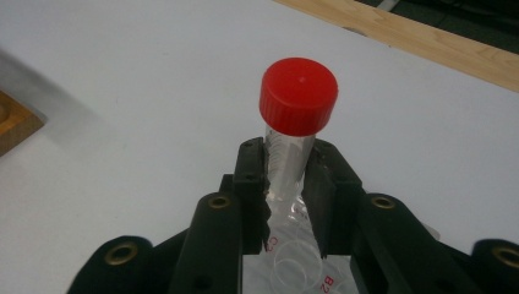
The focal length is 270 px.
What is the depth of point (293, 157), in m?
0.079
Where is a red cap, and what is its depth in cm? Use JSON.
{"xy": [298, 96], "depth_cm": 5.7}
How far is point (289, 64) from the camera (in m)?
0.061
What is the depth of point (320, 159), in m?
0.085
